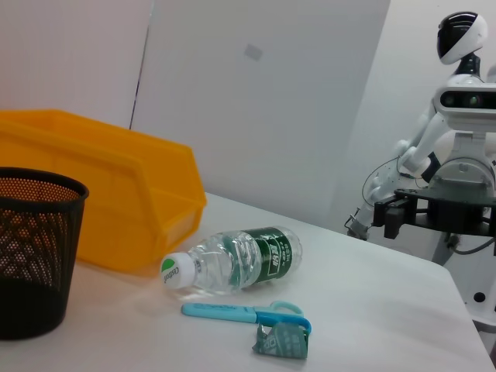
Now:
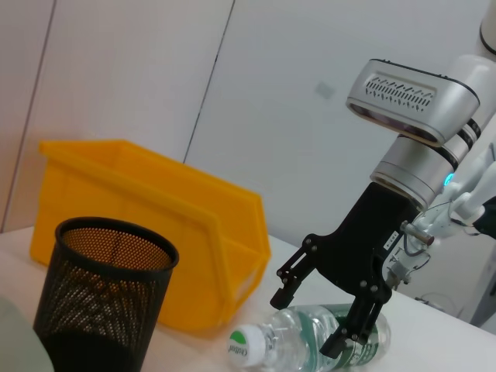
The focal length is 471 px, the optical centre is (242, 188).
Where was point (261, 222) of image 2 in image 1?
[193, 172]
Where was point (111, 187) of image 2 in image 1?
[40, 146]
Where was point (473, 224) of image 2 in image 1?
[422, 175]
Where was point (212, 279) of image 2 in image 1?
[143, 219]
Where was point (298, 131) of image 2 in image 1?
[233, 93]
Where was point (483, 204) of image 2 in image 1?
[429, 155]
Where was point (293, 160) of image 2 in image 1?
[231, 122]
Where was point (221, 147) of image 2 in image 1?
[162, 117]
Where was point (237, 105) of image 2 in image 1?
[173, 74]
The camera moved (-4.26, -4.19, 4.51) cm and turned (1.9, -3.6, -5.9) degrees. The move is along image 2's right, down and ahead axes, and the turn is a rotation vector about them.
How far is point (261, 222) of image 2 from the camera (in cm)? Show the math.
In image 1: (193, 172)
Lens distortion: small
Corrected for the turn = (193, 172) rotated by (-1.9, 3.6, 5.9) degrees = (224, 184)
Parallax in y = 184 - 222 = -38 px
Pixels from centre = 184 - 188 = -4 px
Depth = (focal length * move down - pixels from centre * move ahead) / parallax = (471 * (-4.19) - (-4) * 4.51) / (-38) = (-1973.49 - (-18.04)) / (-38) = -1955.45 / (-38) = 51.5 cm
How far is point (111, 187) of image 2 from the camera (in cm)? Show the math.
In image 1: (40, 146)
Lens distortion: small
Corrected for the turn = (40, 146) rotated by (-1.9, 3.6, 5.9) degrees = (79, 144)
Parallax in y = 144 - 187 = -43 px
Pixels from centre = 144 - 188 = -44 px
Depth = (focal length * move down - pixels from centre * move ahead) / parallax = (471 * (-4.19) - (-44) * 4.51) / (-43) = (-1973.49 - (-198.44)) / (-43) = -1775.05 / (-43) = 41.3 cm
